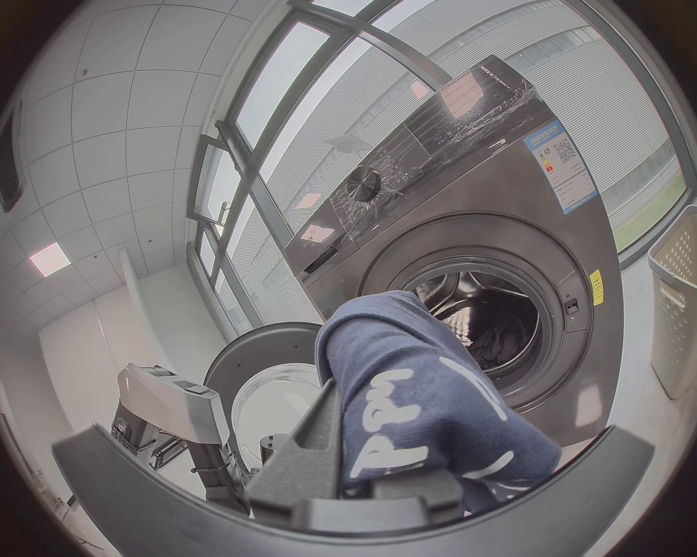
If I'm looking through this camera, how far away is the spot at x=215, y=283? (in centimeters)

It's about 310.9 centimeters away.

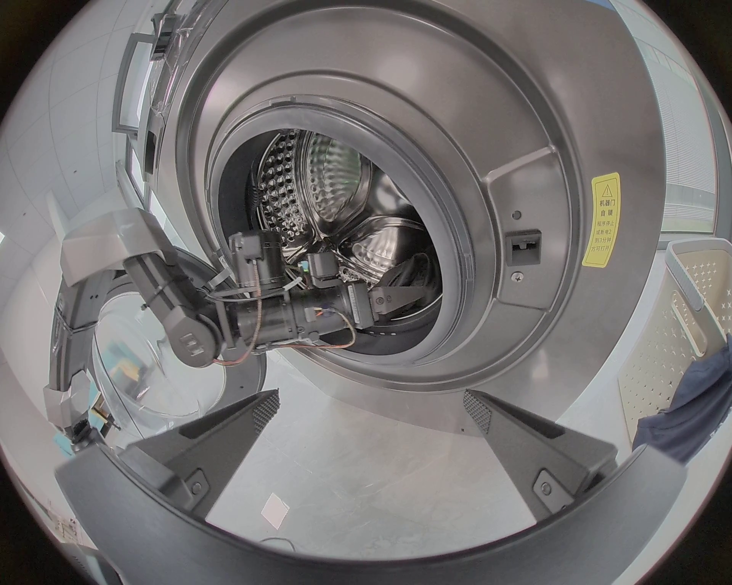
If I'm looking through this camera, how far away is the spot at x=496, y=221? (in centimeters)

It's about 9.7 centimeters away.

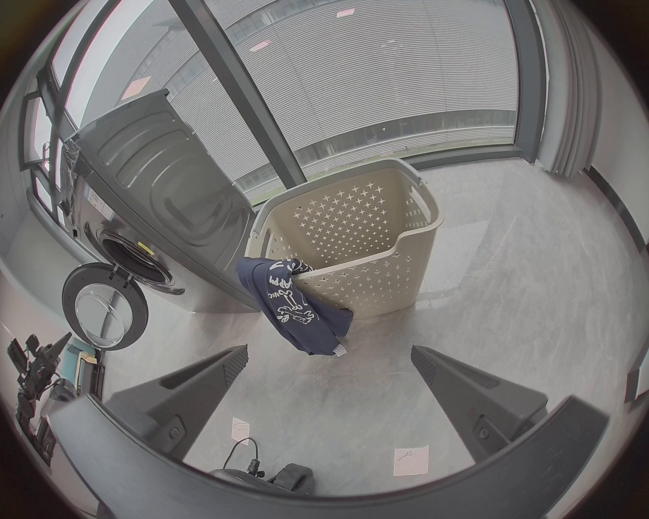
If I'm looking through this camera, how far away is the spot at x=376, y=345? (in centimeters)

It's about 47.0 centimeters away.

